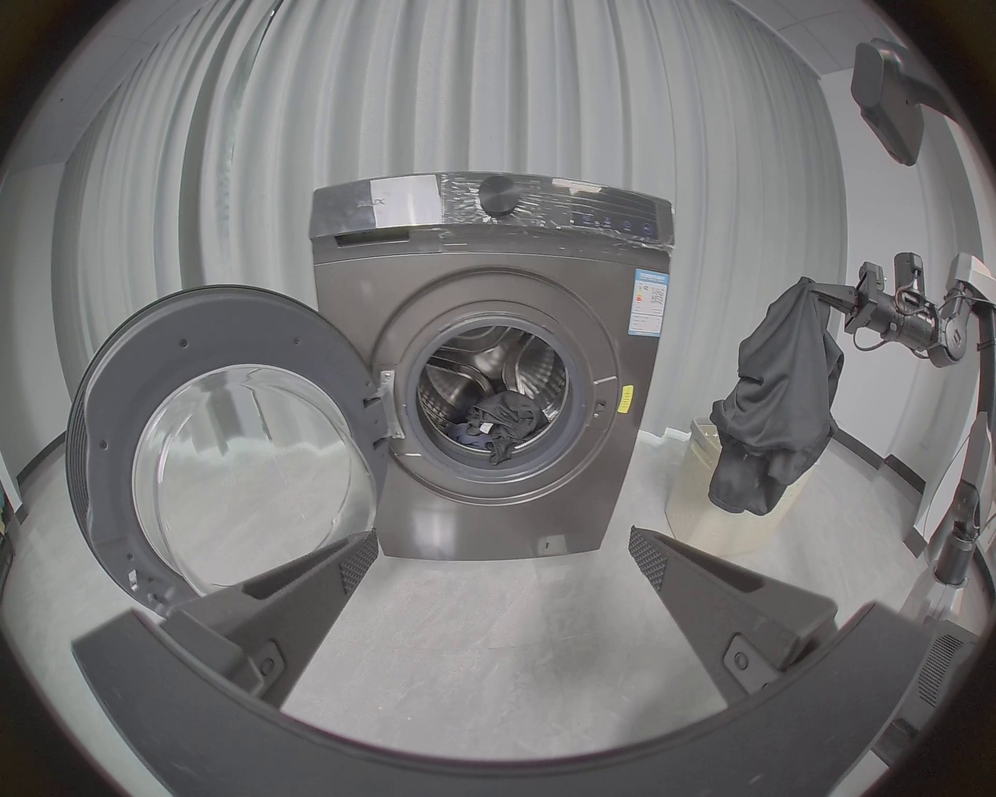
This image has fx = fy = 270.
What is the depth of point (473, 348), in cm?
72.4
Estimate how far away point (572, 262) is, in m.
0.376
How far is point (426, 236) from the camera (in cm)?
34.8
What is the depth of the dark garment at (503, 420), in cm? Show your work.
True span ≈ 13.0 cm
Opposite edges: (486, 399), (520, 441)
Span in the image = sqrt((520 - 486)^2 + (441 - 399)^2) = 54 px
Distance from the camera = focal length * true span / span in the image = 270 * 13.0 / 54 = 65.0 cm
